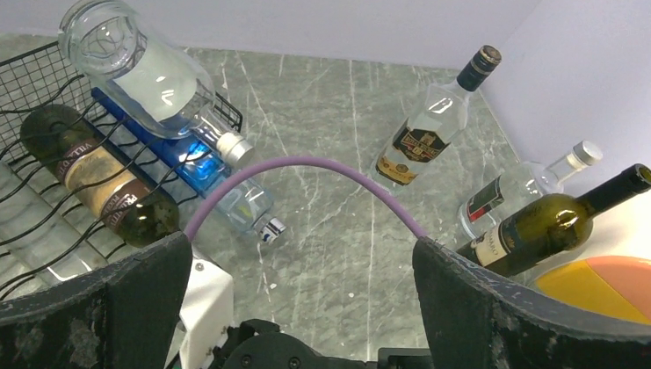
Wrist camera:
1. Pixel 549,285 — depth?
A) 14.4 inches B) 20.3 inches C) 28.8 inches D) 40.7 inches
B
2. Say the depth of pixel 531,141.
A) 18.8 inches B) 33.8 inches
B
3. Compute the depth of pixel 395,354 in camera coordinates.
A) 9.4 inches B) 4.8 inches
A
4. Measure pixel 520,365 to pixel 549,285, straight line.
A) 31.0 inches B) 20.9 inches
B
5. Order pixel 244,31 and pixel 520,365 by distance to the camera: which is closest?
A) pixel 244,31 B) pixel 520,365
B
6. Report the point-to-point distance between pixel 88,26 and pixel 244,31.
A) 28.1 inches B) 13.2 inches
B
